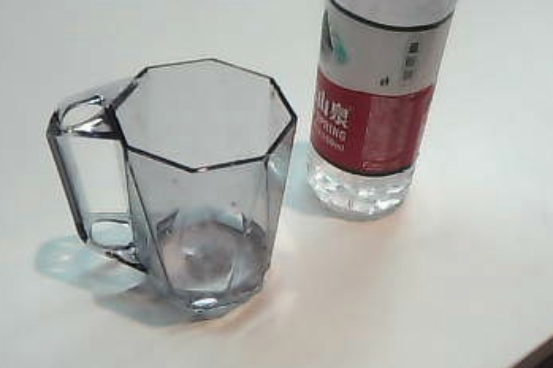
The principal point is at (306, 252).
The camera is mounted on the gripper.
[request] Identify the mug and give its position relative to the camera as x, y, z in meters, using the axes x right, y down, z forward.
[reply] (-0.044, -0.012, 0.318)
